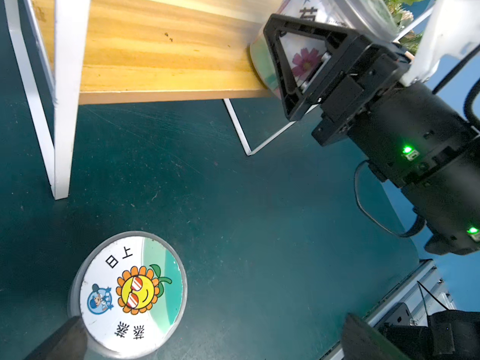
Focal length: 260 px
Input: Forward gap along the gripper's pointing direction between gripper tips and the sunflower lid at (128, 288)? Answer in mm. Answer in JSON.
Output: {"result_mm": 65}
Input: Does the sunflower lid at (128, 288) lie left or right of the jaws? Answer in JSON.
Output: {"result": "left"}
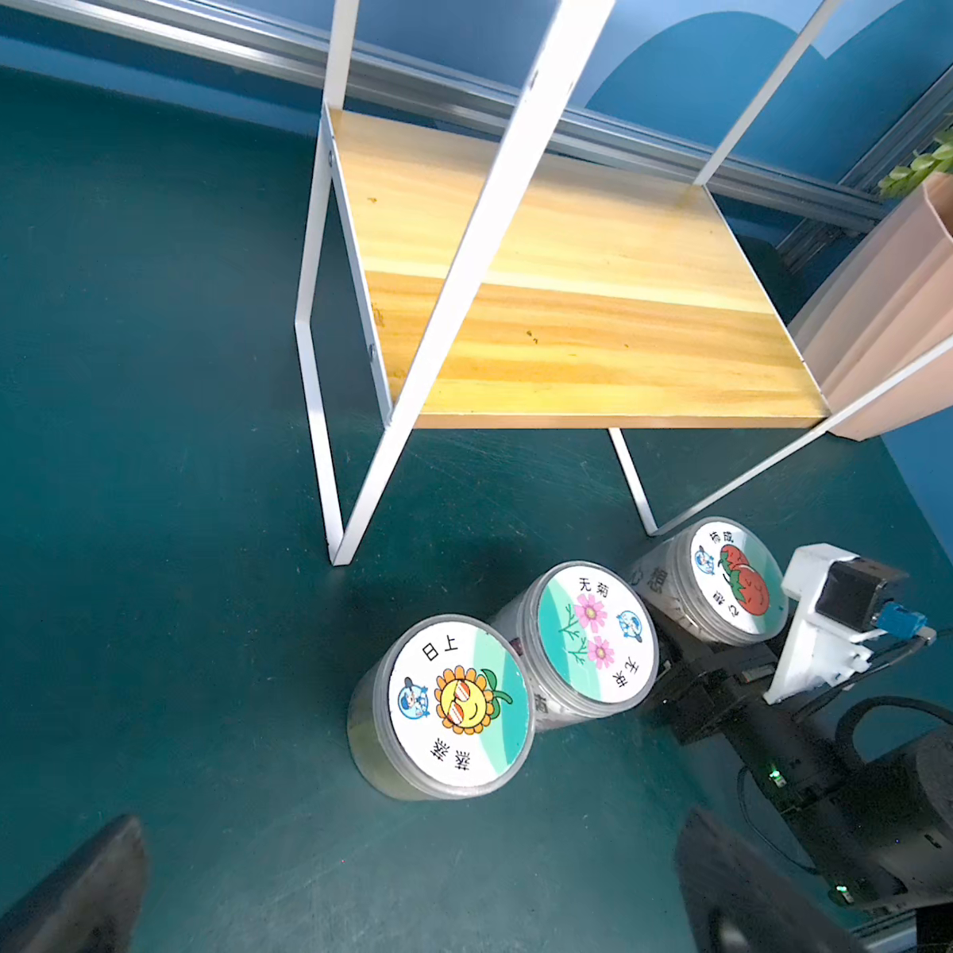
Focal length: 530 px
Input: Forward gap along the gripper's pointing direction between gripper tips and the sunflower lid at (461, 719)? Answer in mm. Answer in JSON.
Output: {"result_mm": 122}
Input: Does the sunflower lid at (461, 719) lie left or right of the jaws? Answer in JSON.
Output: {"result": "right"}
